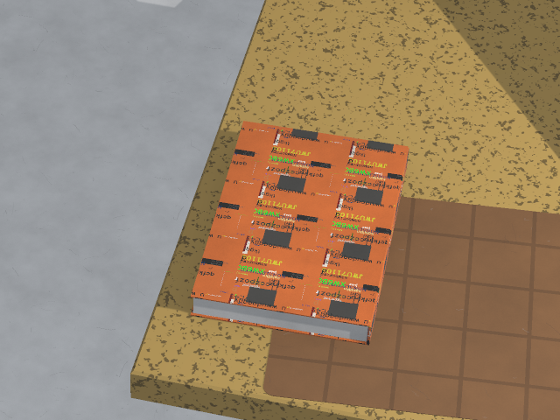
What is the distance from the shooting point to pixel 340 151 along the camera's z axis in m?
1.532

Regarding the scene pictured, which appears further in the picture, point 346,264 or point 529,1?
point 529,1

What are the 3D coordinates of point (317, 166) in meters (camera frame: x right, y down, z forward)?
(0.028, -0.032, 1.520)

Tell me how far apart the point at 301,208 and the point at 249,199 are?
39mm

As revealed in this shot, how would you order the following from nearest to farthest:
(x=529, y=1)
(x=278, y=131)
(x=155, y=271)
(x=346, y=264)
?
(x=346, y=264)
(x=278, y=131)
(x=529, y=1)
(x=155, y=271)

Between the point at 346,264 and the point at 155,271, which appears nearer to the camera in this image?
the point at 346,264

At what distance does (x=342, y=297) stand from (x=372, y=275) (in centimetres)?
3.1

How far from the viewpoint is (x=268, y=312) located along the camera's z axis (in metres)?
1.422

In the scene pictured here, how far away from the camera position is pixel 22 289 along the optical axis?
7.645 feet

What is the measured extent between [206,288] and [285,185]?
4.68 inches

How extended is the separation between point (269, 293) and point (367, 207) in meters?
0.114

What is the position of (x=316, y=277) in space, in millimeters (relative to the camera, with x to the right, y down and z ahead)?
(26, 48, 1439)

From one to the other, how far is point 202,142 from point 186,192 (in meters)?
0.092

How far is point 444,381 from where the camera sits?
1401 millimetres

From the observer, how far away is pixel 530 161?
1562 mm

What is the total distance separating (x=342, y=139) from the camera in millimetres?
1542

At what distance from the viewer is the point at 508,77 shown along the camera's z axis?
5.352 feet

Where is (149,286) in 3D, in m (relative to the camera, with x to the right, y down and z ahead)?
(-0.150, 0.088, 2.341)

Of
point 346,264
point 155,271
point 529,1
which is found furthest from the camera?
point 155,271

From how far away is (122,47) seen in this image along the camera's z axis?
263.7 cm

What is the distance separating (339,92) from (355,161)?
103 mm

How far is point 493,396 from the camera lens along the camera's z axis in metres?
1.393

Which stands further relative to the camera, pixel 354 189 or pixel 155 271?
pixel 155 271
